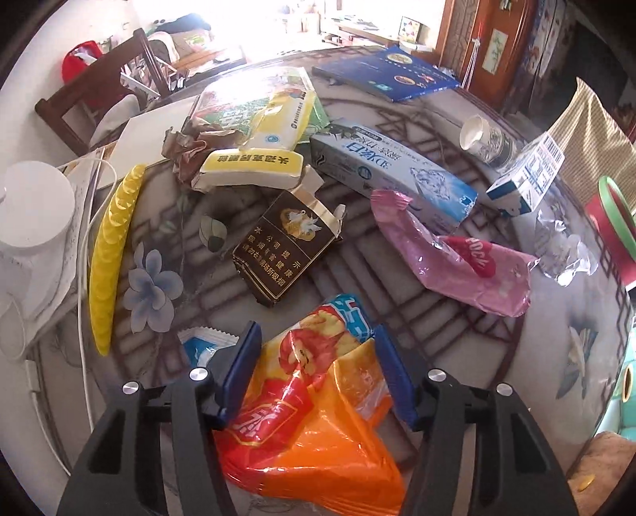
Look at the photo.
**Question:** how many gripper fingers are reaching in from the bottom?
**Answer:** two

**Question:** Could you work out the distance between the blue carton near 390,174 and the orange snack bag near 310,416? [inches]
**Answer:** 6.6in

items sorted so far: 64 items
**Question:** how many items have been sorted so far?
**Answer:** 64 items have been sorted so far.

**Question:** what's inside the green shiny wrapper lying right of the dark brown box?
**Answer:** that wrapper is pink, not green

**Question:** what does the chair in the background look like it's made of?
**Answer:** dark wood

